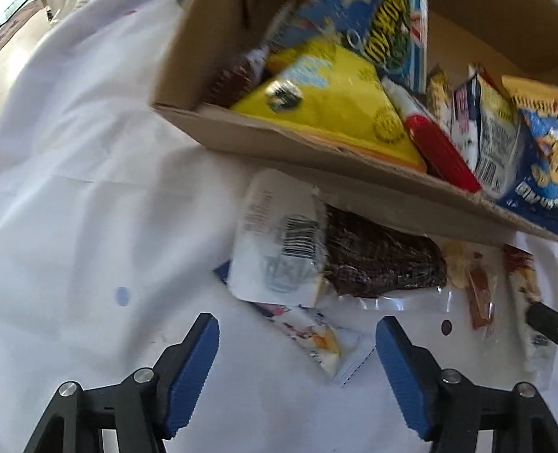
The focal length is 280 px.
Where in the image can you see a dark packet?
[382, 265]

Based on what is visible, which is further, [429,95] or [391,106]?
[429,95]

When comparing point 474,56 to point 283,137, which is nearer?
point 283,137

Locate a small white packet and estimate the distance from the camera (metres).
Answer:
(322, 343), 0.129 metres

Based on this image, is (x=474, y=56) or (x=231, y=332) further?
(x=474, y=56)

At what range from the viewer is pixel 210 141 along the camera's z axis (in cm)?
13.6

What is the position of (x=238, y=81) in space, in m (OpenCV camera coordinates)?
(-0.018, -0.062, 0.108)

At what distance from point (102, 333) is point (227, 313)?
0.074 metres

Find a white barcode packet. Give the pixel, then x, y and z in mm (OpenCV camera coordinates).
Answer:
[276, 246], at (-1, 10, 140)

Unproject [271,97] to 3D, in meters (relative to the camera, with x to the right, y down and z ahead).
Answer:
(-0.004, -0.054, 0.109)

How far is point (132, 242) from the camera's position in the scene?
0.455 feet

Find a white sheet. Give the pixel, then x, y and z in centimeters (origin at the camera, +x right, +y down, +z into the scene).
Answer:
(88, 228), at (-11.0, -0.1, 13.6)

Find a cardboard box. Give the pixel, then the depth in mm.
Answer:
(341, 155), 87 mm

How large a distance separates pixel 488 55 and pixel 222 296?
0.297 metres

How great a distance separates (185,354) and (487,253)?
211mm

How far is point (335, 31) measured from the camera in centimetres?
13.4

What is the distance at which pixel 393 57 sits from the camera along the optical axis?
145 millimetres

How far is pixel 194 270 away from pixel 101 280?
55 millimetres

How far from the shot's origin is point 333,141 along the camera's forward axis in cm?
11.3

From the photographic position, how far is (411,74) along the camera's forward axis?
0.154 m

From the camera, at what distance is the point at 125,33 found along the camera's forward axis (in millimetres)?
185

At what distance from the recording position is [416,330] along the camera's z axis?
14.8 centimetres
